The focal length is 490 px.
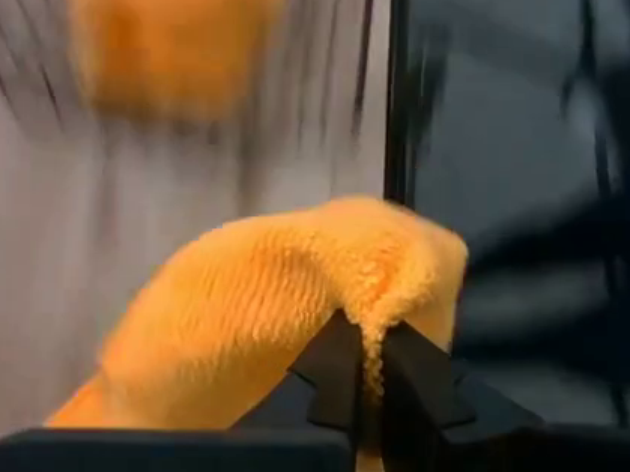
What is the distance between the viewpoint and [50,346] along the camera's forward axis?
1.059 feet

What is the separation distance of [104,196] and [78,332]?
97mm

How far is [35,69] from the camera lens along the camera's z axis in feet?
1.140

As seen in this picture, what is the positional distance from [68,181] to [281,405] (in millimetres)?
333

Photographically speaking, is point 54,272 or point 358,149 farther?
point 358,149

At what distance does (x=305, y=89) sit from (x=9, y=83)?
22.6cm

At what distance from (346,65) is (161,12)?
18.3cm

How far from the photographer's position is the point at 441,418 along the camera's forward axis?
6.1cm

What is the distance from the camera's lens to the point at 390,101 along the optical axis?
1.552 ft

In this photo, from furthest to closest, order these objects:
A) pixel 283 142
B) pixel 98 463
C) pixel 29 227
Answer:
pixel 283 142
pixel 29 227
pixel 98 463

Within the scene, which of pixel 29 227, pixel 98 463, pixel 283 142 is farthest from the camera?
pixel 283 142

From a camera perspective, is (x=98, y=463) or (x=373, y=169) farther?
(x=373, y=169)

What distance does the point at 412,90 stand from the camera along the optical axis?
487mm

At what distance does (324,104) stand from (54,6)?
21.9 centimetres

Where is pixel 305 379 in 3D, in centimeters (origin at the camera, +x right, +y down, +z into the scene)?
(-0.1, 2.1, 7.1)

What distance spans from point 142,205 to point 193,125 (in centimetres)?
7.7

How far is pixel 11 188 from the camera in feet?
1.079

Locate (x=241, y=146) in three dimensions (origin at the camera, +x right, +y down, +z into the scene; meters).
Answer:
(-0.060, -0.073, 0.403)

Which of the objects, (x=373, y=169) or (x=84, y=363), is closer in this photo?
(x=84, y=363)

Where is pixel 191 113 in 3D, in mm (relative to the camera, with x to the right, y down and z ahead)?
(-98, -97, 390)

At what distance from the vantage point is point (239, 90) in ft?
1.329

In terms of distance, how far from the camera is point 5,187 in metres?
0.327

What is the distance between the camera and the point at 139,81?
0.361 meters
